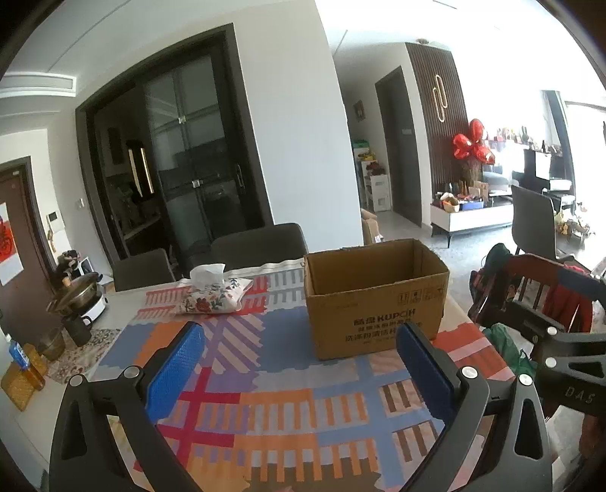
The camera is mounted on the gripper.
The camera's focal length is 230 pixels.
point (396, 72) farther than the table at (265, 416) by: 1.73 metres
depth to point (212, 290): 0.59 metres
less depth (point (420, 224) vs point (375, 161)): point (420, 224)
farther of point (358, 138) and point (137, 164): point (358, 138)
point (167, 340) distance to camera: 0.51 metres
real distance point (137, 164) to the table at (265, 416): 3.95 metres
